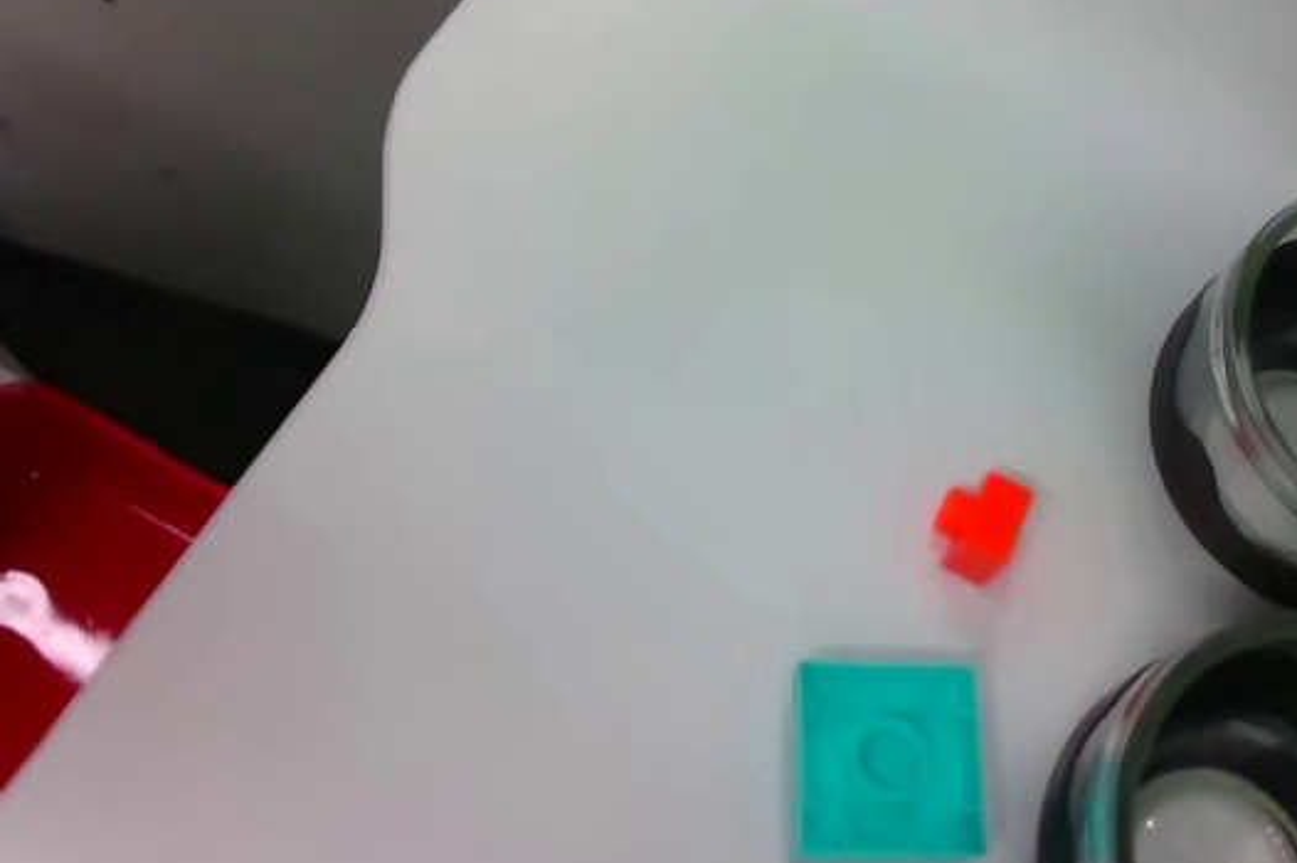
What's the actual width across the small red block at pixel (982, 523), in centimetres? 1.6 cm
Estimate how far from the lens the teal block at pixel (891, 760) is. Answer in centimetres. 25.8 cm
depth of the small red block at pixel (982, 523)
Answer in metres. 0.273 m
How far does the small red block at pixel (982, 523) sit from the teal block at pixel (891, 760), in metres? 0.045 m
